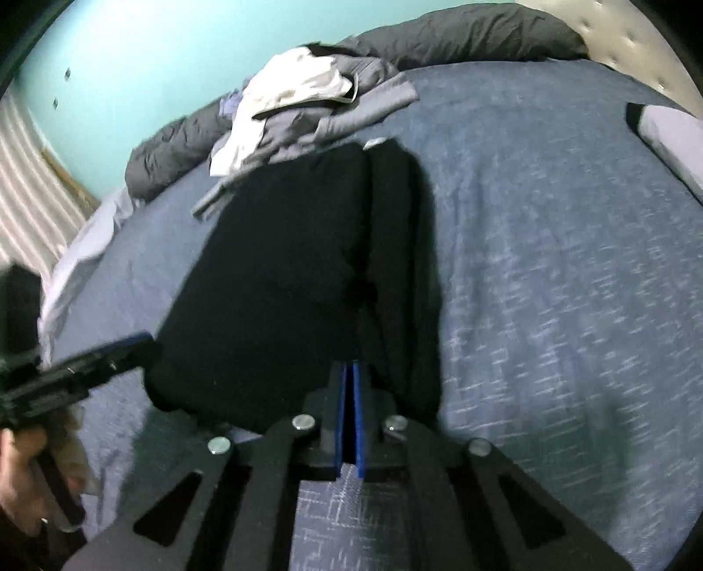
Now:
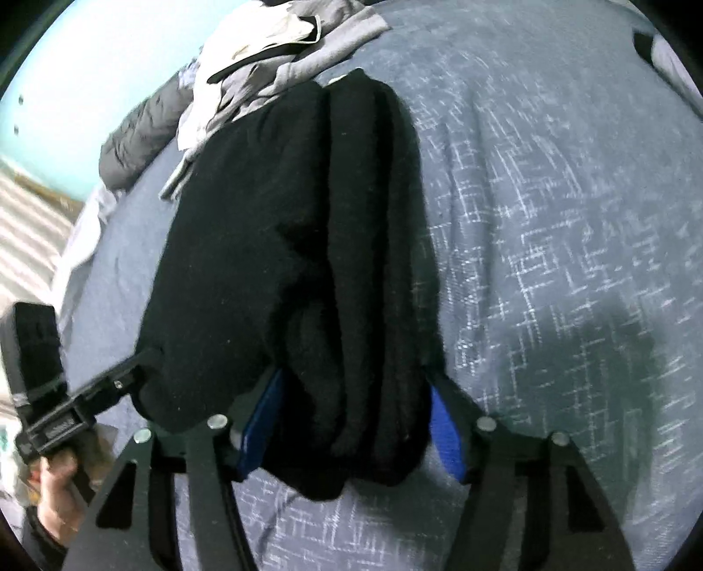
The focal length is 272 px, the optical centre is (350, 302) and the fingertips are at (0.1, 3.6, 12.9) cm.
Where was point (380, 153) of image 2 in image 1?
[412, 212]
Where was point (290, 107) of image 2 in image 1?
[337, 161]
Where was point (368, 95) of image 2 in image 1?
[404, 163]
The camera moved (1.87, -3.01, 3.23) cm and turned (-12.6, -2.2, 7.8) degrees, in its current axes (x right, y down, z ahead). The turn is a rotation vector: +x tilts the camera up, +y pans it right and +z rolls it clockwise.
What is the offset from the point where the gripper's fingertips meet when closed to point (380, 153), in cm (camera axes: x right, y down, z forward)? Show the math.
Same point in image 1: (412, 212)
Lens distortion: too large to triangulate
Depth: about 12.0 cm
Right of the camera: about 1.5 cm
Down from the camera: about -7.4 cm
From the fingertips = (right, down, depth) - fingertips = (1.5, -7.4, 12.0) - (0.1, 3.6, 12.9) = (1.4, -11.0, -0.9) cm
Is that point where the fingertips would close? no
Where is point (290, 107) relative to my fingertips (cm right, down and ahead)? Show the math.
Same point in image 1: (337, 161)
Lens distortion: too large to triangulate
Depth: about 14.4 cm
Right of the camera: about -4.0 cm
Down from the camera: about -13.0 cm
From the fingertips = (right, down, depth) - fingertips = (-4.0, -13.0, 14.4) - (0.1, 3.6, 12.9) = (-4.1, -16.6, 1.5) cm
Is that point where the fingertips would close? no
